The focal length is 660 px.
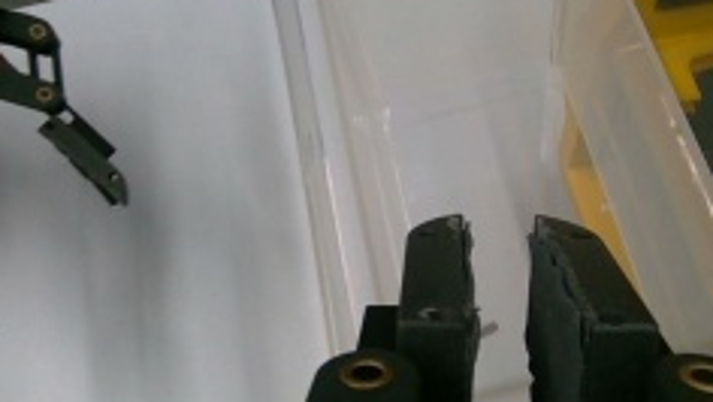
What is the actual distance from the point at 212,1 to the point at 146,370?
9.01 inches

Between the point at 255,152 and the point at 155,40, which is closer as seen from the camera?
the point at 255,152

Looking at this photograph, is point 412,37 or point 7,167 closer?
point 412,37

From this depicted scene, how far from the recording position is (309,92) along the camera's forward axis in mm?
146

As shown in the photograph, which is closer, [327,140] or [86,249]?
[327,140]

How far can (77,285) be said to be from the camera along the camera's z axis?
0.360 m

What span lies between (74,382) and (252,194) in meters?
0.127

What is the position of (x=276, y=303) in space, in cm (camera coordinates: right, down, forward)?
(-4.0, 5.2, 33.7)

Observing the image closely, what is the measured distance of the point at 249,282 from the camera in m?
0.344

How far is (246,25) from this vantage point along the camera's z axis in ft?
1.365

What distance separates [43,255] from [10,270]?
19mm

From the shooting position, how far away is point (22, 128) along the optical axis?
16.13 inches

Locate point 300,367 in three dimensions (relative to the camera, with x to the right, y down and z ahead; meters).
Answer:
(-0.026, 0.081, 0.321)

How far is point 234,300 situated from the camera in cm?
34.2

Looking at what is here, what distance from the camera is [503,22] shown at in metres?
0.209

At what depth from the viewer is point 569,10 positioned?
0.192 metres

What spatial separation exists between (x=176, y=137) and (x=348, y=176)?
0.275 meters

